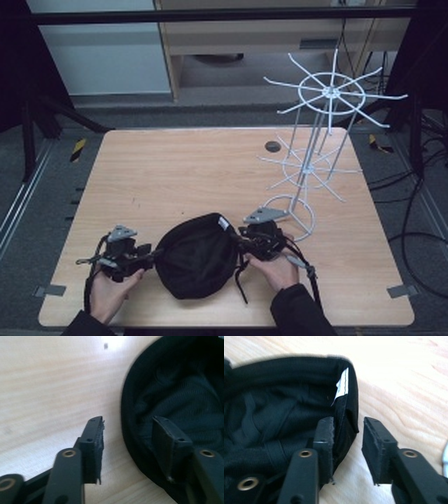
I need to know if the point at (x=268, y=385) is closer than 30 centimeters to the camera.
yes

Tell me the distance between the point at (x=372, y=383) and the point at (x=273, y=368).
Just about 13.2 centimeters.

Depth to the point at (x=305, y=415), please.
Roughly 17.2 centimeters.

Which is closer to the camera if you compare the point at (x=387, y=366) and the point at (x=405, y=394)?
Looks like the point at (x=405, y=394).

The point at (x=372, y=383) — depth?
Its depth is about 20.6 centimeters.

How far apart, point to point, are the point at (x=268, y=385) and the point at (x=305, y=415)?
7.8 centimeters

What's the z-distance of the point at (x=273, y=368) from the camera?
It's about 19.5 centimeters away.

